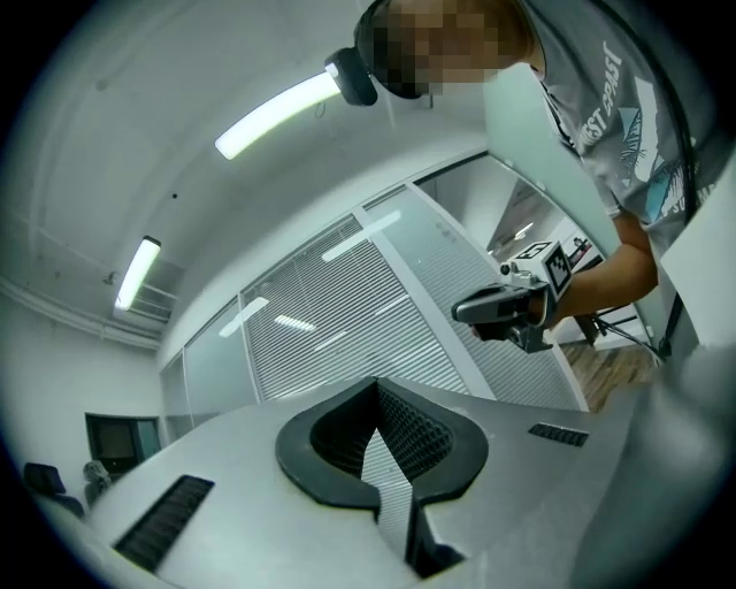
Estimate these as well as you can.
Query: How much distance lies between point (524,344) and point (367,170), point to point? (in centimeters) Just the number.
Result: 172.2
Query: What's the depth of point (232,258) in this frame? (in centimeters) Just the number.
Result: 164.8
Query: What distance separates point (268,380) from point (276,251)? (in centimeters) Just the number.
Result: 106.7
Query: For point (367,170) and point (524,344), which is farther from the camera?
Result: point (367,170)
